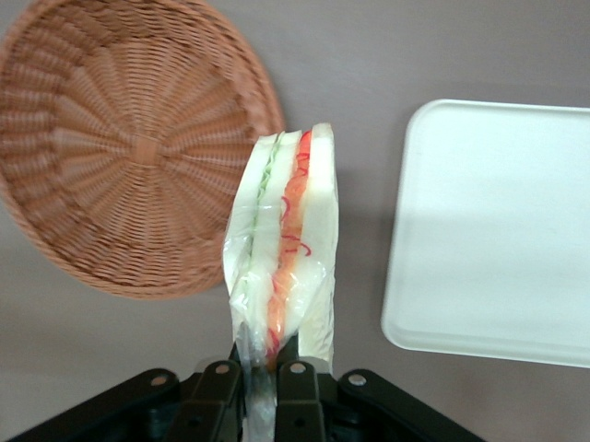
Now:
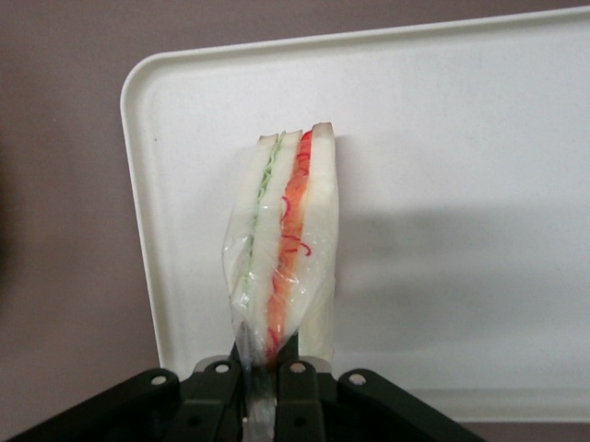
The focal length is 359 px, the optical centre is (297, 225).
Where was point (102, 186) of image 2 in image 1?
[368, 179]
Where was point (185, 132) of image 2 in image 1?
[441, 152]
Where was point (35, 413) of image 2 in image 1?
hidden
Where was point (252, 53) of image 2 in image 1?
[505, 109]
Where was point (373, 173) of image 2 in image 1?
[563, 200]
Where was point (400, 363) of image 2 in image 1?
[546, 327]
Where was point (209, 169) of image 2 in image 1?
[451, 180]
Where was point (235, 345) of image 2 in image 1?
on the gripper
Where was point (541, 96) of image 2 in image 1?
out of view
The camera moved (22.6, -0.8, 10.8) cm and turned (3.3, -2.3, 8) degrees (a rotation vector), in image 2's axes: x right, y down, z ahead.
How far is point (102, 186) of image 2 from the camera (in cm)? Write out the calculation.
Same point in image 1: (368, 179)
Lens distortion: small
With the camera's turn undone = (368, 179) rotated by (-3.3, 2.3, -8) degrees = (377, 189)
Parallax in x = 377 - 102 = 275 px
Pixels from centre = 377 - 297 = 80 px
Depth = (focal length · move right - pixels from centre · move ahead) / parallax = (359 · 22.6 - 80 · 10.8) / 275 = (8113.4 - 864) / 275 = 7249.4 / 275 = 26.4 cm
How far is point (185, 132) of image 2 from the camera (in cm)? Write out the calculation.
Same point in image 1: (441, 152)
Lens distortion: small
With the camera's turn undone = (441, 152) rotated by (-3.3, 2.3, -8) degrees = (446, 152)
Parallax in x = 446 - 185 = 261 px
Pixels from centre = 446 - 297 = 149 px
Depth = (focal length · move right - pixels from centre · move ahead) / parallax = (359 · 22.6 - 149 · 10.8) / 261 = (8113.4 - 1609.2) / 261 = 6504.2 / 261 = 24.9 cm
